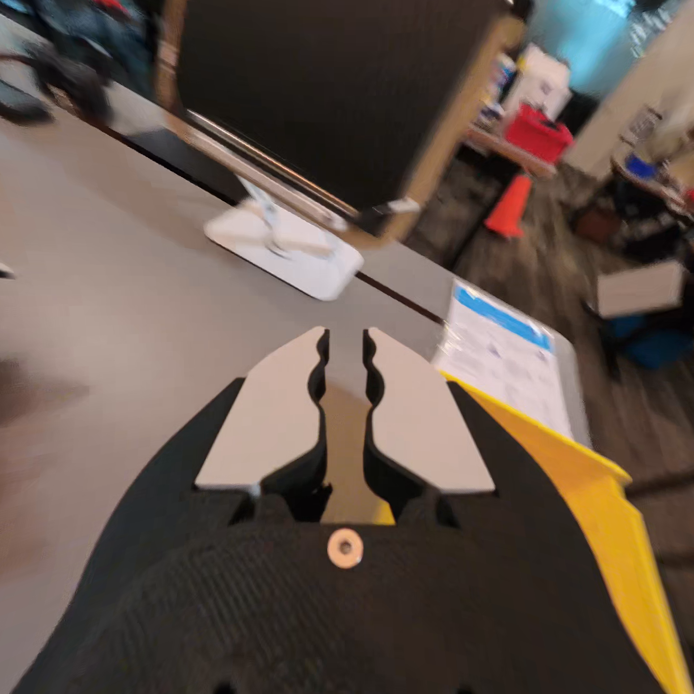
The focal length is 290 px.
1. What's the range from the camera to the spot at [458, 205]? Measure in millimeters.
2820 millimeters.
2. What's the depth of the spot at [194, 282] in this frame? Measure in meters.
0.392 meters.
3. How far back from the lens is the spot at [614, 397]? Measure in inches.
69.6 inches.
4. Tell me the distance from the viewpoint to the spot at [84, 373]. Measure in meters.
0.285 meters.
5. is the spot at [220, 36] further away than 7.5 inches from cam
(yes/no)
Yes.
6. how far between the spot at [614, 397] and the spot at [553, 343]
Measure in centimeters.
172.4 centimeters.
